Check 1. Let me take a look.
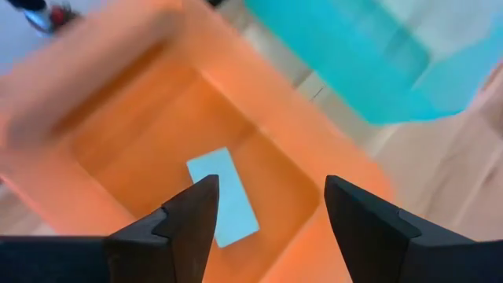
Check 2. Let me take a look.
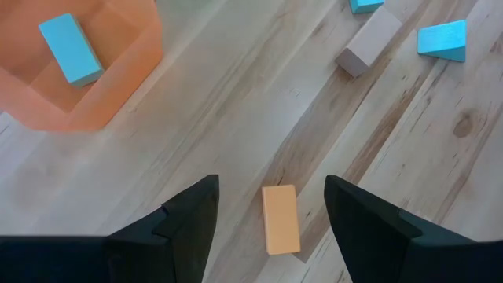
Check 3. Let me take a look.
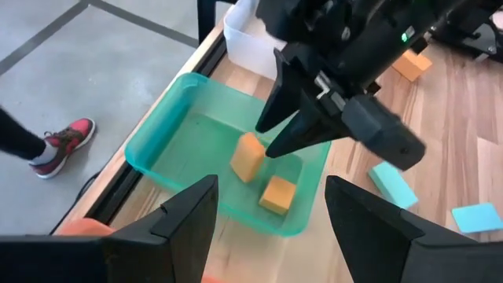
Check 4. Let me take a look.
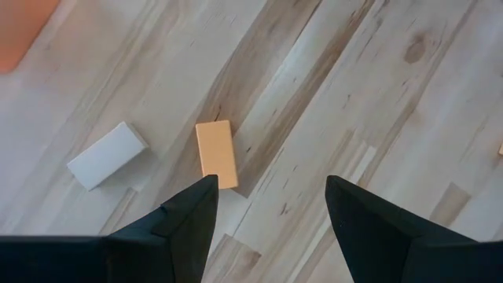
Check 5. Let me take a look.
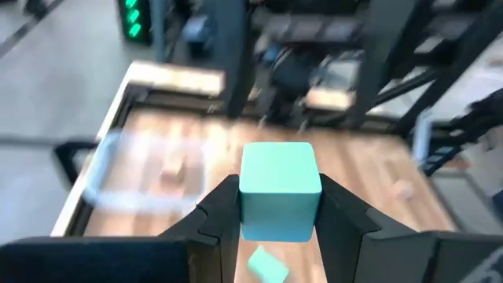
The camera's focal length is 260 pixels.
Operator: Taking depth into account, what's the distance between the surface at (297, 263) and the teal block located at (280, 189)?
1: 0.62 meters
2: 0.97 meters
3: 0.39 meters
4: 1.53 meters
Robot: 3: 0.39 meters
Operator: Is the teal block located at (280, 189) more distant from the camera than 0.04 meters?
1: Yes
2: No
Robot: 1: Yes
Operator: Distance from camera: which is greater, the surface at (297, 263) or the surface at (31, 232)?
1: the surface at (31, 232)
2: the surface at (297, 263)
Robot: 1: the surface at (31, 232)
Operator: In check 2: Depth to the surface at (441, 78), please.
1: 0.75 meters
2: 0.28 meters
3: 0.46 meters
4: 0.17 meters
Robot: 2: 0.28 meters
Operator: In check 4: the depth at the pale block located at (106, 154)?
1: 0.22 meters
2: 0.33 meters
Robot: 1: 0.22 meters
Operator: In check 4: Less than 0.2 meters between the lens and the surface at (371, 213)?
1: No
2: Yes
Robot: 2: Yes
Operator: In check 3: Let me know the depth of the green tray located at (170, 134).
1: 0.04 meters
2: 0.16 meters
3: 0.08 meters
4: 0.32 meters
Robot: 4: 0.32 meters
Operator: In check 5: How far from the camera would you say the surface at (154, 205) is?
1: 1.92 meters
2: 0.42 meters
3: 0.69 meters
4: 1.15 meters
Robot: 2: 0.42 meters
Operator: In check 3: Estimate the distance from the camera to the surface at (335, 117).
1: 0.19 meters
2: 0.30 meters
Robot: 1: 0.19 meters
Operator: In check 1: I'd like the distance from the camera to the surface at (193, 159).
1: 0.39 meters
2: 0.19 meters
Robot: 2: 0.19 meters
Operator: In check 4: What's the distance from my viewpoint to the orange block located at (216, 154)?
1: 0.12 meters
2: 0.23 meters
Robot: 2: 0.23 meters
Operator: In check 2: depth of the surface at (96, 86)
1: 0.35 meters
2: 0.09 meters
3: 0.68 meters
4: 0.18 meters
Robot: 4: 0.18 meters
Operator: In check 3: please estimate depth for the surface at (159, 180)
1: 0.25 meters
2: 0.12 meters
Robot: 1: 0.25 meters
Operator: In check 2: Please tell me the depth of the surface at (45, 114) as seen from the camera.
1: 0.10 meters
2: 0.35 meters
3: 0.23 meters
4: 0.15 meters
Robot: 3: 0.23 meters
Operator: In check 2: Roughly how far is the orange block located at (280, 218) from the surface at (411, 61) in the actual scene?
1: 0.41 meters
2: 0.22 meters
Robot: 2: 0.22 meters
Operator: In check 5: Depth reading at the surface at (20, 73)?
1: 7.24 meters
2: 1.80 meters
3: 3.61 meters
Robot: 2: 1.80 meters
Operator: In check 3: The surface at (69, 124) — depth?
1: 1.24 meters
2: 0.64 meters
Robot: 1: 1.24 meters
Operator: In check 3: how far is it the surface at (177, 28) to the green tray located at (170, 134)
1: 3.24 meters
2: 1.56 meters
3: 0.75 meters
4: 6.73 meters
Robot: 2: 1.56 meters
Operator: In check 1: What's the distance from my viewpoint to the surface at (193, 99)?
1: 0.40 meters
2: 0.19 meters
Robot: 2: 0.19 meters
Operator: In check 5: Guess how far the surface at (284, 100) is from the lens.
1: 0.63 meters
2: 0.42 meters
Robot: 1: 0.63 meters
